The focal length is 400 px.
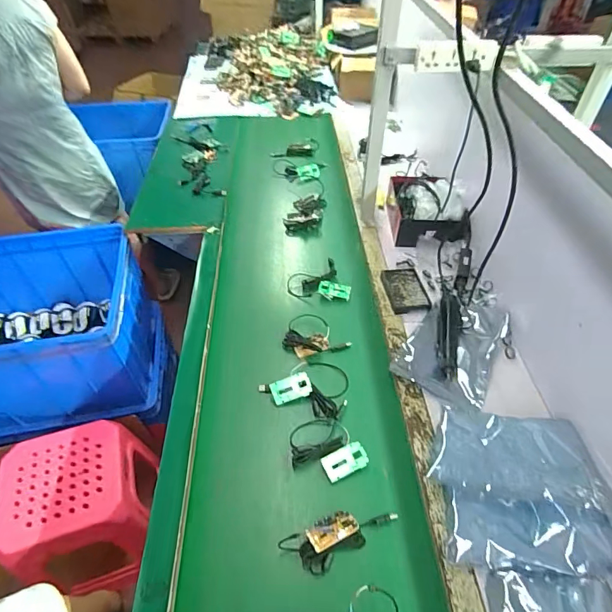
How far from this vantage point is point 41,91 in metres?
1.514

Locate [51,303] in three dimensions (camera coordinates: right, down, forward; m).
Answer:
(-0.897, 0.001, 1.424)

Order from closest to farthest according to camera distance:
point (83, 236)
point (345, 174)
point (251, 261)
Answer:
point (251, 261) → point (83, 236) → point (345, 174)

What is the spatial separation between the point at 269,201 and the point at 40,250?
76.2 centimetres

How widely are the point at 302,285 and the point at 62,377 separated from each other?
2.270 feet

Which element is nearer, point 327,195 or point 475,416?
point 475,416

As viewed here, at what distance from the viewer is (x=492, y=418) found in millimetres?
726

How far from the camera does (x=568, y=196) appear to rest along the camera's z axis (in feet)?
2.698

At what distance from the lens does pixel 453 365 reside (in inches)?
33.48

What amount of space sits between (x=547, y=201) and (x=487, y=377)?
0.396m

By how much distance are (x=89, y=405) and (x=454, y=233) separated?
1.163m

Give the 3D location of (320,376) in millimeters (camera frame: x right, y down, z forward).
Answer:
(34, 159, 861)

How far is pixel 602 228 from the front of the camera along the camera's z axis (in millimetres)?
778

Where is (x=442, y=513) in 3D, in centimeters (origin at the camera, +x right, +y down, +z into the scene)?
(23.0, 34.9, 62.6)

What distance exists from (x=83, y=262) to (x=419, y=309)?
3.621ft

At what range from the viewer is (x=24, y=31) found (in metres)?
1.450

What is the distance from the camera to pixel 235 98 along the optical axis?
2.063 m

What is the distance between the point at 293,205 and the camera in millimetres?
1340

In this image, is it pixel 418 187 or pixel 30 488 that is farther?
pixel 418 187

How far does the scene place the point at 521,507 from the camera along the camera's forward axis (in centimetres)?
60.6

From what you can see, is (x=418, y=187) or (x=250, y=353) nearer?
(x=250, y=353)

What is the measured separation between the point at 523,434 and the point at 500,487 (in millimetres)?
112

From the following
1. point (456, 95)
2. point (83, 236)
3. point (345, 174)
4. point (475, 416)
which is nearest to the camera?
point (475, 416)
